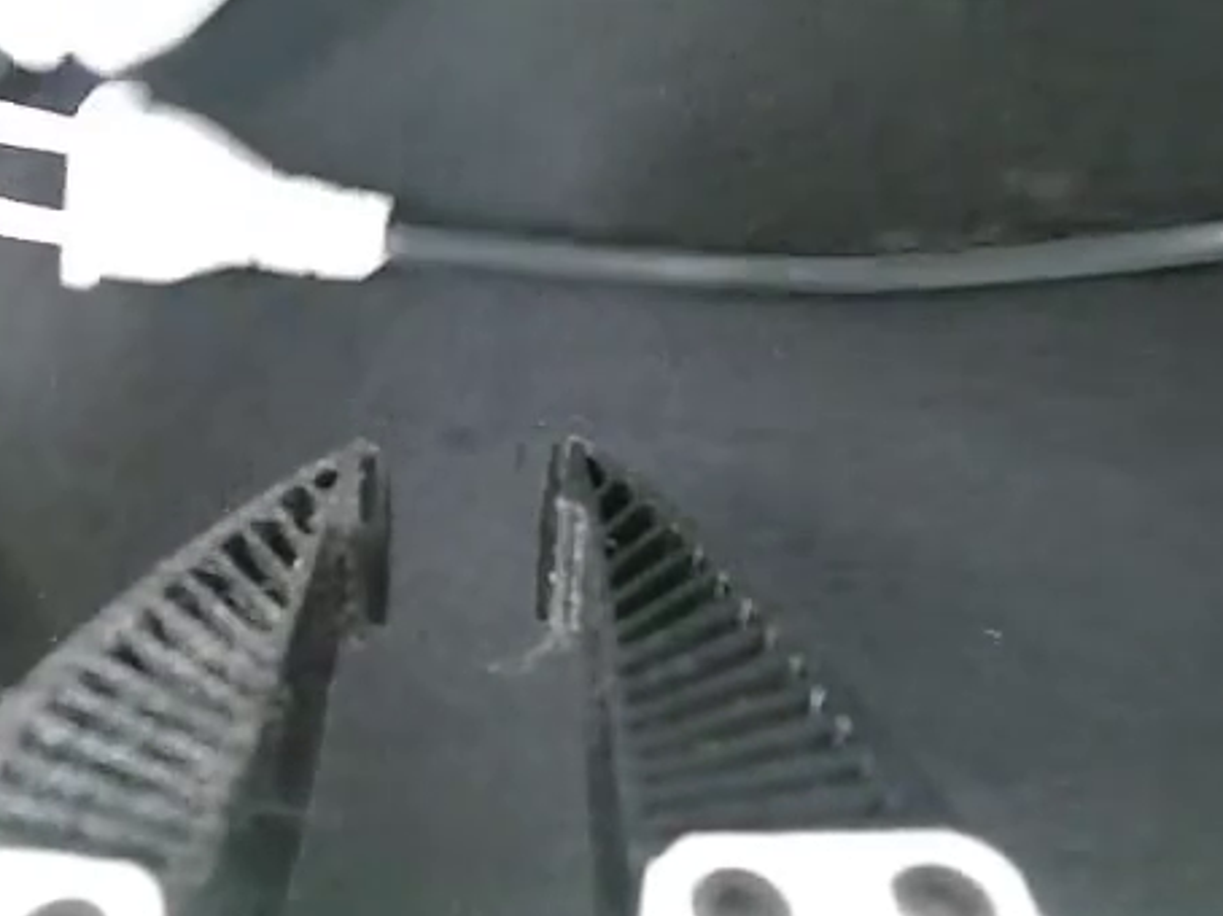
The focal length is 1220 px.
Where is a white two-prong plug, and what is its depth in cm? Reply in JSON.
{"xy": [168, 198], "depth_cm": 15.9}
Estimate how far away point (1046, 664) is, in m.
0.16
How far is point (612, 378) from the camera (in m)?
0.16
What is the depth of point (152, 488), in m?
0.18
